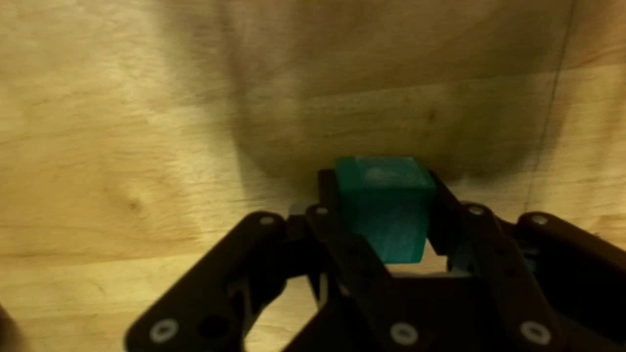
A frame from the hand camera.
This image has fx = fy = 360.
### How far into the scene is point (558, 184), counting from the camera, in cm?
I'd estimate 17.7 cm.

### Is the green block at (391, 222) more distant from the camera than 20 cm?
nope

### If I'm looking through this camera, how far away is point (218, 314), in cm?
8.2 cm, roughly.

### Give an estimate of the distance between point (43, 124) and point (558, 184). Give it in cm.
It's about 23.9 cm.

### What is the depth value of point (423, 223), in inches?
It's roughly 5.8 in from the lens.

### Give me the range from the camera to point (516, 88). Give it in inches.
I'd say 6.1 in.

